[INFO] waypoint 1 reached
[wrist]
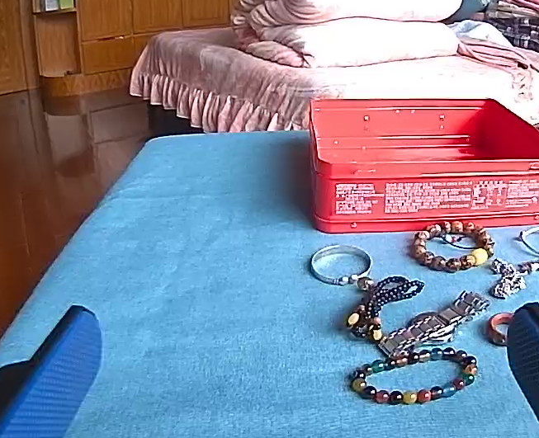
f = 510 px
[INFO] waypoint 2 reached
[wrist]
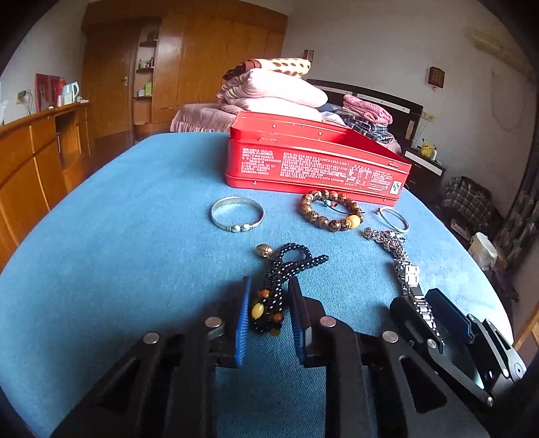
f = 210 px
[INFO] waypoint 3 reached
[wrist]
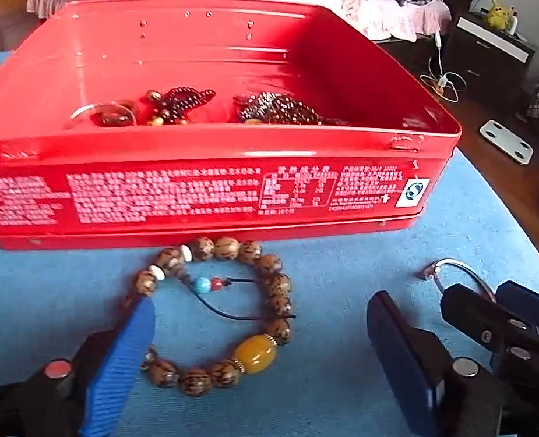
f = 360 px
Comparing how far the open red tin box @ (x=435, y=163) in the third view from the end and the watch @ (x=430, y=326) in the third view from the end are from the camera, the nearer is the watch.
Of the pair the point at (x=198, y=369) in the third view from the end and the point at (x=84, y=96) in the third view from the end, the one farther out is the point at (x=84, y=96) in the third view from the end.
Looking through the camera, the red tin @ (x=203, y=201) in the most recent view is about 15.1 centimeters away.
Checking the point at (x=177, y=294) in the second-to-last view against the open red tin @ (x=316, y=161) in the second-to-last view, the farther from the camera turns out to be the open red tin @ (x=316, y=161) in the second-to-last view.
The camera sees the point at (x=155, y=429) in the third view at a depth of 11.0 centimeters.
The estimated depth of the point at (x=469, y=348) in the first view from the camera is 30.8 centimeters.
